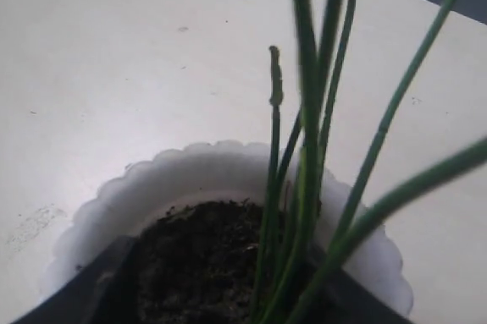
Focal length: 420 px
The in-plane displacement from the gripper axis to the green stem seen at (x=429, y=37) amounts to 17.2cm to the right and 4.2cm up.
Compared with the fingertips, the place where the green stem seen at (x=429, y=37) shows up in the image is higher.
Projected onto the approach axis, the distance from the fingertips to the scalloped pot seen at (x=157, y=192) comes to 5.8cm.
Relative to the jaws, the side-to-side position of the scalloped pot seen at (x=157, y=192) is 2.3cm to the left.
